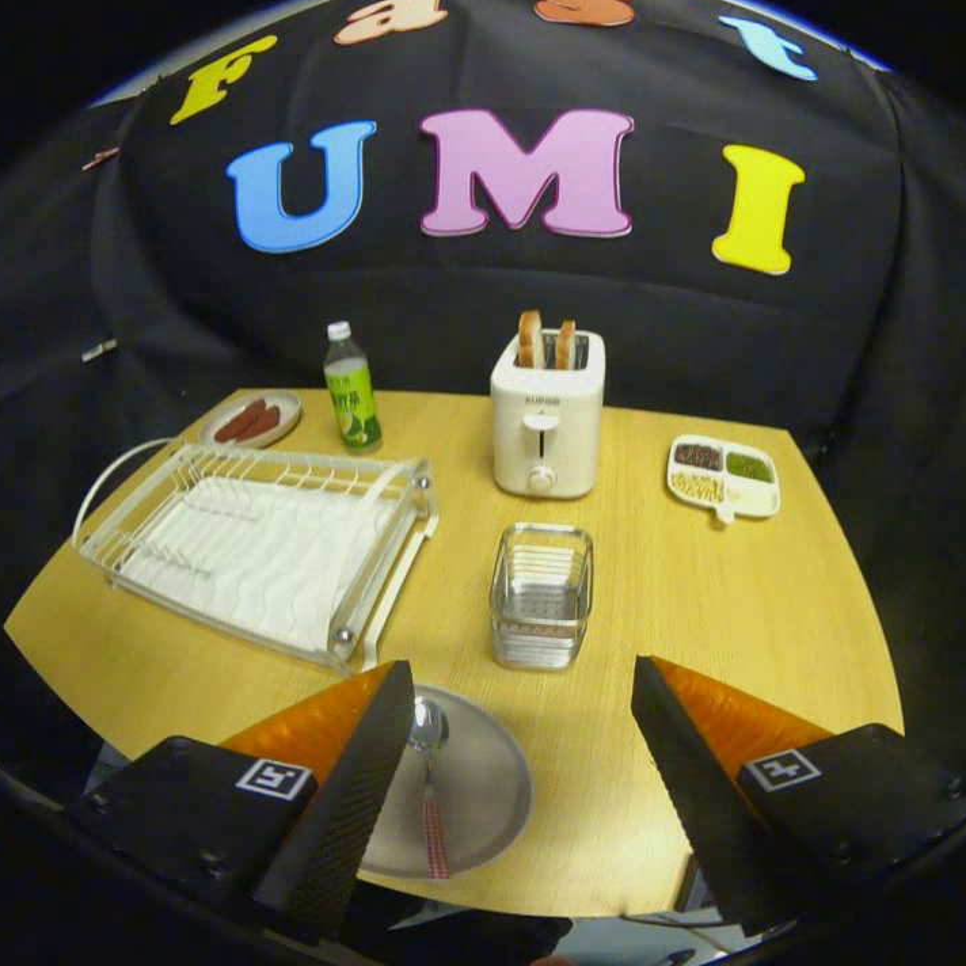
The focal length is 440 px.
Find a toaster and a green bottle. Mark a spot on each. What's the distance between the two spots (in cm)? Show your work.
Toaster: at (547, 400), depth ≈ 43.2 cm
Green bottle: at (348, 364), depth ≈ 51.3 cm
Offset across the image ≈ 26.1 cm
Depth offset = 51.3 - 43.2 = 8.1 cm
Distance = √(offset across the image² + depth offset²) = √(26.1² + 8.1²) = 27.3 cm
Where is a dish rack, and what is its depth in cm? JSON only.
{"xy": [263, 540], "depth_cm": 43.6}
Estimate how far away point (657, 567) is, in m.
0.419
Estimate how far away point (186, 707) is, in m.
0.269
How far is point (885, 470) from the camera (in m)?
0.683
